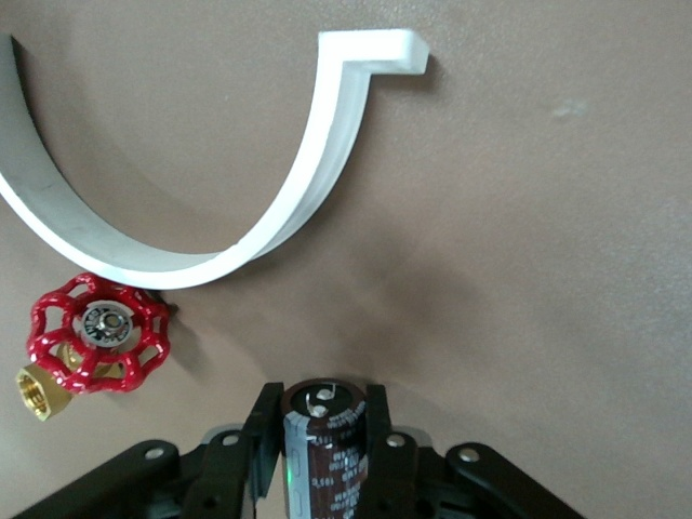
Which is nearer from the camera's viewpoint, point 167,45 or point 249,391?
point 167,45

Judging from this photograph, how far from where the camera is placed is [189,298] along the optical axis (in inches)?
7.15

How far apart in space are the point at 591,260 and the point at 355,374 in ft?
0.30

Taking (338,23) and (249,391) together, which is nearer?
(338,23)

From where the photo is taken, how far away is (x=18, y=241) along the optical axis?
20.7 centimetres

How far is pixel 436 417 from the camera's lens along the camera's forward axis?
0.523ft

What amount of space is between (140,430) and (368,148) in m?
0.19

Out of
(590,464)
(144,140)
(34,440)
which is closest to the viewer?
(590,464)

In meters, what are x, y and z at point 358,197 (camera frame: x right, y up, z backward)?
(0.003, 0.023, -0.144)

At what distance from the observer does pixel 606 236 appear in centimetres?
12.3

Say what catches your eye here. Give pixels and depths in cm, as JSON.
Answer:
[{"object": "dark brown capacitor", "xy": [325, 443], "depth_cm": 12.8}]

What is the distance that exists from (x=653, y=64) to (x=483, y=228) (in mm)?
60

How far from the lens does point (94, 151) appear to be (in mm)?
175

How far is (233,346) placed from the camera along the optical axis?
181 mm

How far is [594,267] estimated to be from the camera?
0.416 ft

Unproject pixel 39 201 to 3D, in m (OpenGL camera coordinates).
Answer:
(-0.128, 0.026, -0.171)

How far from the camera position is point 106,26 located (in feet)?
0.51
